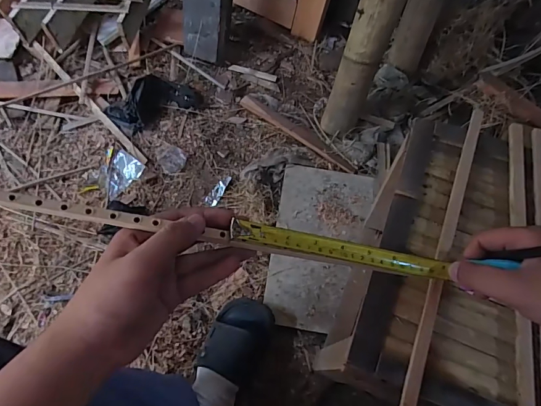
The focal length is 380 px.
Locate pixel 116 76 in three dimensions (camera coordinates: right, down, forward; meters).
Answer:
(-0.409, -0.336, 1.008)

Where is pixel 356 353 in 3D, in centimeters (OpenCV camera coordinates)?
(9.0, 15.9, 40.3)

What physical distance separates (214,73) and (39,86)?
44.6 centimetres

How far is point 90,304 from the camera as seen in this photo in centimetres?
26.1

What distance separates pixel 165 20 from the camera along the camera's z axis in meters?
1.090

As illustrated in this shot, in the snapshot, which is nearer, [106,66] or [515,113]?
[515,113]

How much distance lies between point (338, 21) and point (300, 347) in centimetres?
95.1

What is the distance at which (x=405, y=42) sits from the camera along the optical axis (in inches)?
37.16

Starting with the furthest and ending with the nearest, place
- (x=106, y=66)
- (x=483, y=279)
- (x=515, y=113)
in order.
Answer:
(x=106, y=66) > (x=515, y=113) > (x=483, y=279)

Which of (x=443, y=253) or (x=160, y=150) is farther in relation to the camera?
(x=160, y=150)

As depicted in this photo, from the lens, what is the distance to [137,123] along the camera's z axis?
914mm

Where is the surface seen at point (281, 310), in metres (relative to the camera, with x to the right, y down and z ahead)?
(0.022, 0.212, 0.756)

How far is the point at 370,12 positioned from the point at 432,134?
0.369 m

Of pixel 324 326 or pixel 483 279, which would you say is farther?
pixel 324 326

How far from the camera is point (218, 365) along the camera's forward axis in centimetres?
70.6

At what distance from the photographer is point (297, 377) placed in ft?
2.365

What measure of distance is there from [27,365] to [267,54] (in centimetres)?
98.8

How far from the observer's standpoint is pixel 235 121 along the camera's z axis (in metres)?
0.959

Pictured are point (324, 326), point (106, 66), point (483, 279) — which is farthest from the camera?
point (106, 66)

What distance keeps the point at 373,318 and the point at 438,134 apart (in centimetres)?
26.3

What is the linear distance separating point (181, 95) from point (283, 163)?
0.311 metres

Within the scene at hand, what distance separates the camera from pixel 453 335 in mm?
411

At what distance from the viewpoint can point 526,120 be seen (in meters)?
0.840
